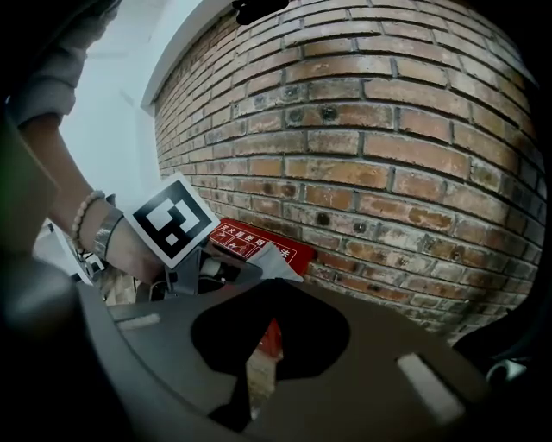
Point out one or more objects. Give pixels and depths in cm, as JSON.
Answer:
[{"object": "cloth", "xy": [274, 258], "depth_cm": 22.1}, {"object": "box", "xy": [258, 243], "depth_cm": 34.6}]

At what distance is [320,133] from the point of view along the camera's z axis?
0.25m

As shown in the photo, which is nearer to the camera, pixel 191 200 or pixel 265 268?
pixel 191 200

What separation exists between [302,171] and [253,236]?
225 millimetres

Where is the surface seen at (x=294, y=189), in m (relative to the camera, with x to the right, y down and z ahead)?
(0.047, -0.069, 0.328)

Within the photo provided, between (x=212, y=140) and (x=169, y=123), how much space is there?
2.007 feet

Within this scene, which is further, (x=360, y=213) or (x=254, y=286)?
(x=360, y=213)

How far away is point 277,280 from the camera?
0.10 metres

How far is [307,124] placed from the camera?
0.827 ft

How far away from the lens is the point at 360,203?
0.825 feet

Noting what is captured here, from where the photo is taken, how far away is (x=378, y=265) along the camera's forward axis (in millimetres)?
266

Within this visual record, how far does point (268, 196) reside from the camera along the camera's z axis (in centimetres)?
38.2

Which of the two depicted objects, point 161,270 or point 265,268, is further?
point 265,268

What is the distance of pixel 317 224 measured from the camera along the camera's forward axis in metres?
0.33

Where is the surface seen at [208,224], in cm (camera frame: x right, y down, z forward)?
(-6.4, 0.8, 11.5)

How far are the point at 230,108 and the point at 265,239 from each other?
0.43 m

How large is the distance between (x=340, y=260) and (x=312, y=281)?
0.458ft

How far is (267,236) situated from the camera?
37.1 centimetres
